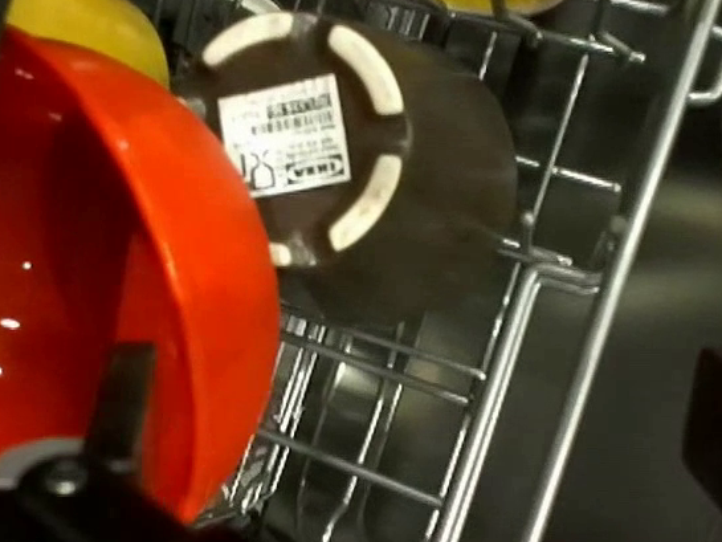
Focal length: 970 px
Q: how far away is the yellow cup seen at 82,16 from the camera in this shot
(in cm) Round it.
A: about 30 cm
Q: Say the depth of the spot at pixel 693,43. (in cm) Round it.
A: about 21 cm
Q: Which is closest to the camera between the spot at pixel 553,12 and the brown cup seen at 447,183?
A: the brown cup seen at 447,183
Q: Need depth of the spot at pixel 508,206 from the camera. (in cm) Round it.
A: about 32 cm
